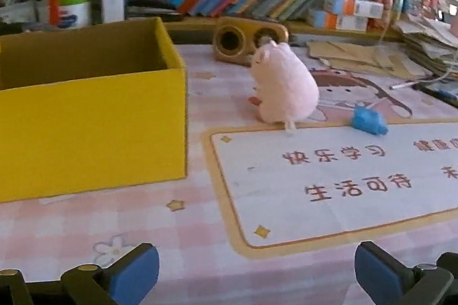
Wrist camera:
Swinging the camera to the right, is the yellow cardboard box at (48, 114) lost from view later or earlier than the middle of the current shot? -> earlier
Suppose two copies of the yellow cardboard box at (48, 114) slid sideways at the same speed in opposite directions. Which way, right or left, is the one that exits the photo first going? -> left
